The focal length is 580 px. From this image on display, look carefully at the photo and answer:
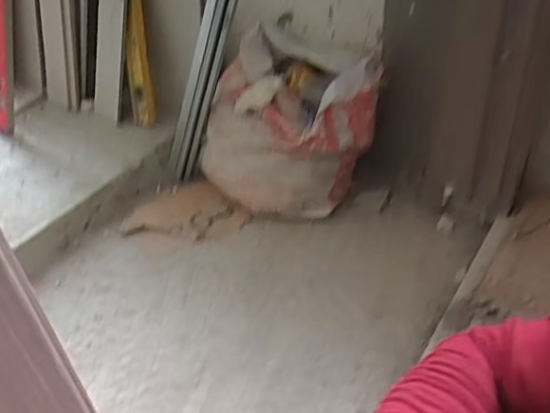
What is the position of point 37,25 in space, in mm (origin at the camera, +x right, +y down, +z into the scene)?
(-504, -386, 1227)

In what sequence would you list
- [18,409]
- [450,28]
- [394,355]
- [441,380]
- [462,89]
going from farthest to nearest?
1. [462,89]
2. [450,28]
3. [394,355]
4. [441,380]
5. [18,409]

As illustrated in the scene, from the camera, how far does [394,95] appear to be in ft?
3.693

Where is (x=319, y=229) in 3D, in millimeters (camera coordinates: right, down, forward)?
(85, 45, 1107)

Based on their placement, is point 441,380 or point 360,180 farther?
point 360,180

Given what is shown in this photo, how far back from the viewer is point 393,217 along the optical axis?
1.158m

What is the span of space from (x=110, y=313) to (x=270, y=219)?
341 mm

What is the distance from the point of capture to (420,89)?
115.6cm

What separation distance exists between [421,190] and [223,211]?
417 mm

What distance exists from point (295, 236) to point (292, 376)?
30.0 centimetres

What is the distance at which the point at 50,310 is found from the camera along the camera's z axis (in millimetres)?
971

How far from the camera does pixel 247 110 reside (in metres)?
1.088

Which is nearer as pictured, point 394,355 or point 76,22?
point 394,355

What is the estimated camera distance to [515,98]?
3.080 feet

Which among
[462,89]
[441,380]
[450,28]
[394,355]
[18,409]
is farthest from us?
[462,89]

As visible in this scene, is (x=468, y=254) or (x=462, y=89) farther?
(x=462, y=89)

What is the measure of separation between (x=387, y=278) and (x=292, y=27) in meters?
0.519

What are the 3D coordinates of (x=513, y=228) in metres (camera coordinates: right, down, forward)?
(0.418, 0.039, 1.012)

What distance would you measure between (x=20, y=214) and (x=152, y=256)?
0.258 metres

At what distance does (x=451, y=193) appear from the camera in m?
1.098

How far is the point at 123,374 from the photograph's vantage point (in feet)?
2.908

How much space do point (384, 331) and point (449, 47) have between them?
1.866ft

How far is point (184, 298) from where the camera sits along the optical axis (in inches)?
39.22
